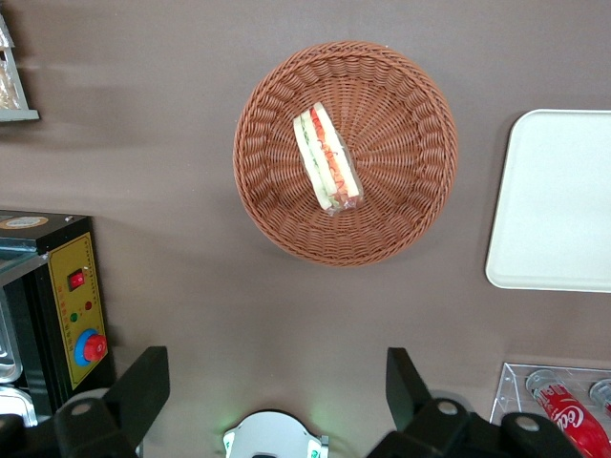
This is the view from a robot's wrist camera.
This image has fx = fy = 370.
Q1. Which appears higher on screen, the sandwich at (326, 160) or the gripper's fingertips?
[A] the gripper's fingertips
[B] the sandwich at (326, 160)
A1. B

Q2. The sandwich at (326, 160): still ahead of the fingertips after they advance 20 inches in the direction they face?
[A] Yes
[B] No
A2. B

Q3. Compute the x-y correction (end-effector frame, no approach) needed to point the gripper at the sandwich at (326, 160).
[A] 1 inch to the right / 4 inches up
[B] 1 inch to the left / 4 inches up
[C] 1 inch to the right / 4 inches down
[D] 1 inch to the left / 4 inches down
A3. A

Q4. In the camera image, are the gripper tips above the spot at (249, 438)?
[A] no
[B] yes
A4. B

